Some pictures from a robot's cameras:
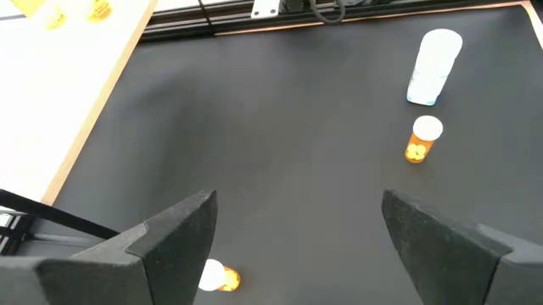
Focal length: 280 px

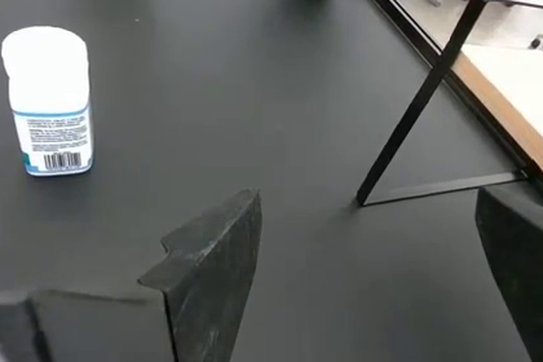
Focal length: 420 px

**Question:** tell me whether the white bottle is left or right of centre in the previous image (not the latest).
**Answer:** right

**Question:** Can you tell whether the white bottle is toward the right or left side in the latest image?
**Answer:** left

